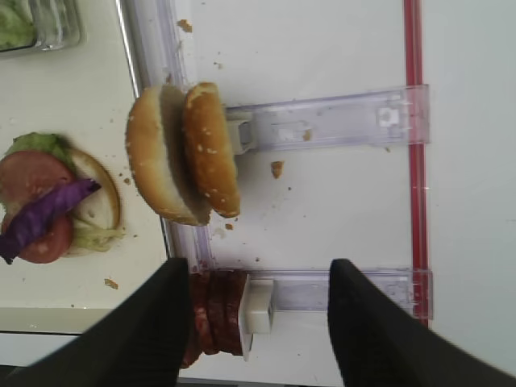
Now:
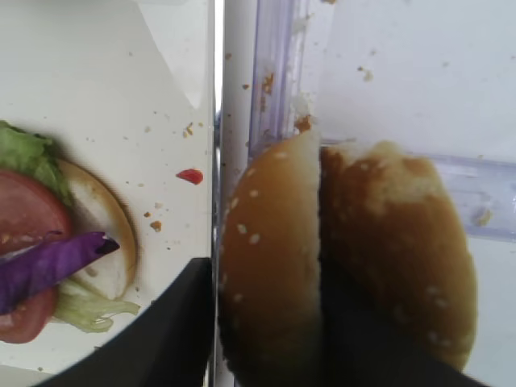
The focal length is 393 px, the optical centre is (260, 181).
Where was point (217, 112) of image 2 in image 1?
hidden
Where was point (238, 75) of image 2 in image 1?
[153, 79]
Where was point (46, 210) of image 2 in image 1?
[59, 170]
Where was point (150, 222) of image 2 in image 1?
[123, 179]
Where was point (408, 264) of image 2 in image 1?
[194, 124]
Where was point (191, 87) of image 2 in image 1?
[130, 91]
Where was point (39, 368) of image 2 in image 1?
[72, 305]
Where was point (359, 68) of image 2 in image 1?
[215, 63]
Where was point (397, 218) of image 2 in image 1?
[190, 108]
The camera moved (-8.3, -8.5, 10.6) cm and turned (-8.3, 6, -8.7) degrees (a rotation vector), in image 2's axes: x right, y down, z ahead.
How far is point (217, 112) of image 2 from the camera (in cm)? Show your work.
In image 1: hidden, so can't triangulate
Depth by eye ≈ 16.8 cm
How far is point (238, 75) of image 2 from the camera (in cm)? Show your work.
In image 1: (153, 79)
Lens distortion: small
Without the rotation = (153, 79) rotated by (8.3, -6, 8.7) degrees = (123, -9)
Disparity in x = 123 − 238 = -115 px
Pixels from centre = 123 − 260 = -137 px
Depth = (focal length × move right − pixels from centre × move ahead) ÷ disparity = (393 × (-8.3) − (-137) × 10.6) ÷ (-115) = (-3261.9 − (-1452.2)) ÷ (-115) = -1809.7 ÷ (-115) = 15.7 cm
